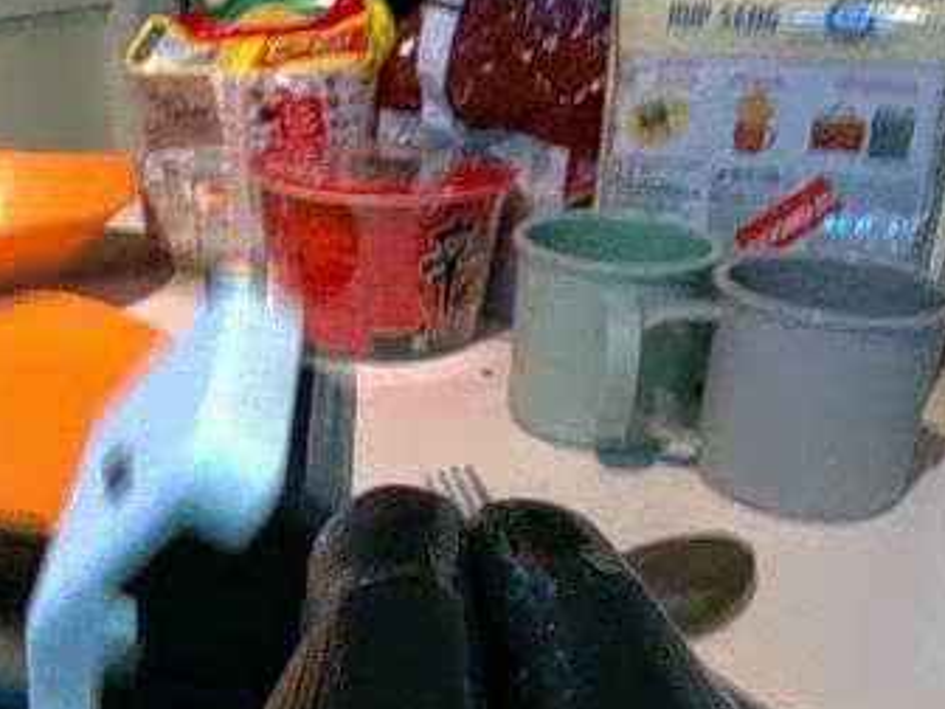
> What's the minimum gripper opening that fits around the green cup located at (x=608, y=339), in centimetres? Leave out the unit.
7.7
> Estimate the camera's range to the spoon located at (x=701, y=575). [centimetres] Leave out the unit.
35.7
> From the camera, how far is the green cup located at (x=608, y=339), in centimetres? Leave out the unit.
40.9
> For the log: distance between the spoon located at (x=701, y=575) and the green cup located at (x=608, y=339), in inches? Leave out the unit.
3.8
